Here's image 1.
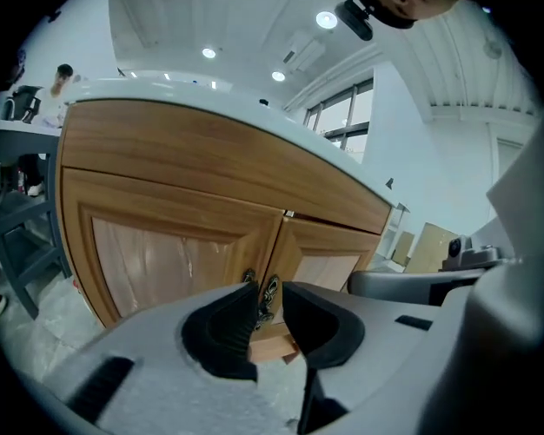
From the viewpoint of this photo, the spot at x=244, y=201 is 5.0 in away.
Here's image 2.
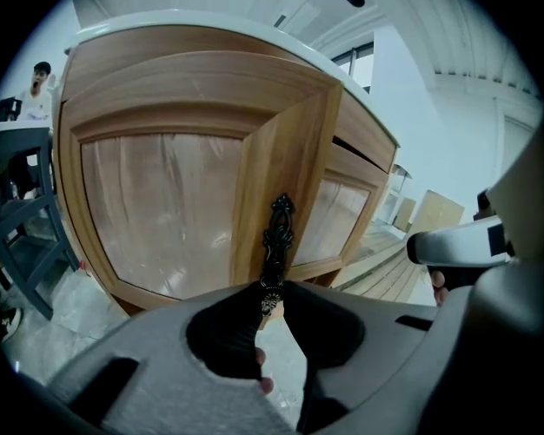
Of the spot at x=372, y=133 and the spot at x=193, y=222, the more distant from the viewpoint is the spot at x=372, y=133.
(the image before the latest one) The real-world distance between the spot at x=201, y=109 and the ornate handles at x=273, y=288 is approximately 8.7 in.
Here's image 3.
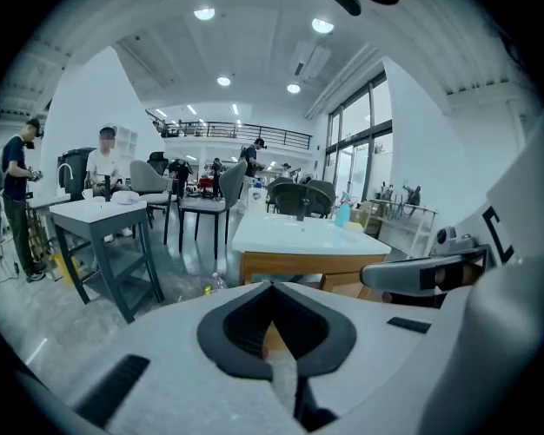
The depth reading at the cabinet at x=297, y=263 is 15.1 in.
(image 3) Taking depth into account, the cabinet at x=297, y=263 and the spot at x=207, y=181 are 179.2 in apart.
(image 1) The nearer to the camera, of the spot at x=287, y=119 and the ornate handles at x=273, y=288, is the spot at x=287, y=119.
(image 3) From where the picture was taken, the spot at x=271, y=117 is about 200.3 in away.
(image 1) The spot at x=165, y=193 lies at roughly 3.9 in from the camera.
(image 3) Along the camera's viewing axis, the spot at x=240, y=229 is 17.3 in out.
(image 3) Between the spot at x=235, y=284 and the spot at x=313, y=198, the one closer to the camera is the spot at x=235, y=284.
